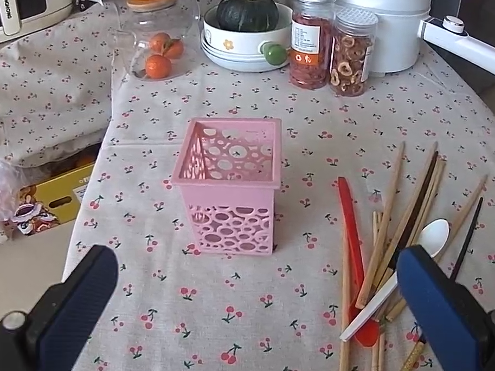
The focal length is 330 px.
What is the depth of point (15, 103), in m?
0.509
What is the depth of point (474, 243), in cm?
28.3
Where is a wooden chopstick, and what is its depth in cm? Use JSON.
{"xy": [389, 196], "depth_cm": 32.8}
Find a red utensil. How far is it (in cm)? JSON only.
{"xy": [368, 335], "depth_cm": 22.1}
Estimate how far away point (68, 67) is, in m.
0.559
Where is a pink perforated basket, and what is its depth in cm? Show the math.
Location: (230, 164)
Endpoints: (225, 252), (227, 119)
Span in the image = √((227 − 225)² + (252 − 119)²) = 133 px
Real span ≈ 11.6 cm
Depth = focal length × real span / span in the image = 330 × 11.6 / 133 = 28.8 cm
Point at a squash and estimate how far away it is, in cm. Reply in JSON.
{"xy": [250, 10], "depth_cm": 47.3}
